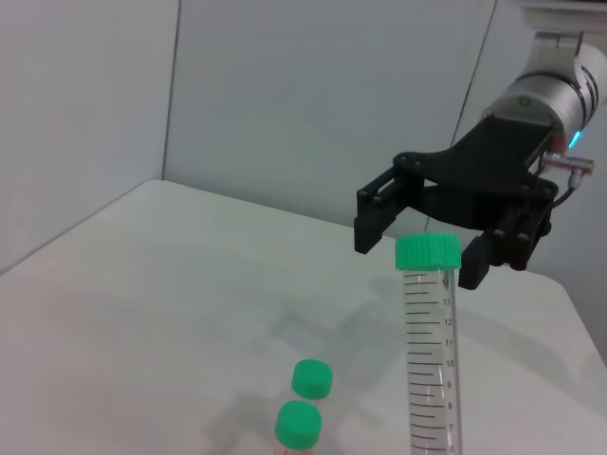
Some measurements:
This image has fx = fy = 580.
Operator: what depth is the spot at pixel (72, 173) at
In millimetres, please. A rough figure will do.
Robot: 616 mm
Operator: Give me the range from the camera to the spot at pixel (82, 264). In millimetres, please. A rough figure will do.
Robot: 579 mm
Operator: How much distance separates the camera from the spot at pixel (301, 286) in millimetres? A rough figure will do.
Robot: 629 mm
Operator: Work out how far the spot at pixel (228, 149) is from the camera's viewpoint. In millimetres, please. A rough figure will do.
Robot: 830 mm
